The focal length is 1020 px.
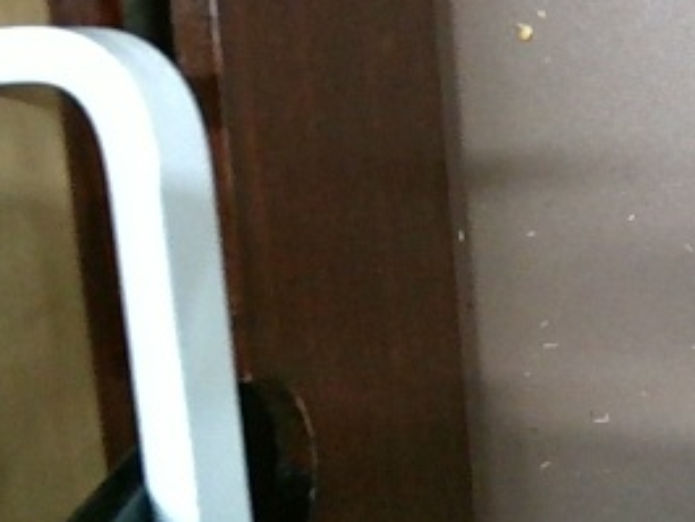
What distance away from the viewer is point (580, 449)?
27.8 centimetres

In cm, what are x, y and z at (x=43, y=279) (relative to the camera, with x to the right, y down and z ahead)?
(-4.5, 0.2, 15.8)

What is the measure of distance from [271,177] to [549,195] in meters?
0.10

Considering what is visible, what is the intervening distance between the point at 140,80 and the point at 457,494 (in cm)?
17.3

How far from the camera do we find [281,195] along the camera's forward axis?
19.7 cm

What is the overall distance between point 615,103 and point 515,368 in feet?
0.26

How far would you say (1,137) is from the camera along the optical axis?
151 millimetres

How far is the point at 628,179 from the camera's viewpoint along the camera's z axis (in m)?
0.26

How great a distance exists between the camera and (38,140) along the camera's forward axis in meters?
0.16

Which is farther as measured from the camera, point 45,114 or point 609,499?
point 609,499

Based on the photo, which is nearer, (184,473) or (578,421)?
(184,473)

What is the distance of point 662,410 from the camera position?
0.871 feet

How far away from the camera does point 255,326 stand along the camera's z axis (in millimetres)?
189

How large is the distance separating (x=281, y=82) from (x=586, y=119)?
0.316ft

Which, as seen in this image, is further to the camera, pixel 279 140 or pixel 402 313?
pixel 402 313

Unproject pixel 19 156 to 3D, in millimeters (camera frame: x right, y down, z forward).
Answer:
(-48, -16, 154)

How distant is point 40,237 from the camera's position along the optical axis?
0.517 ft

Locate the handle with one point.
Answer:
(179, 334)
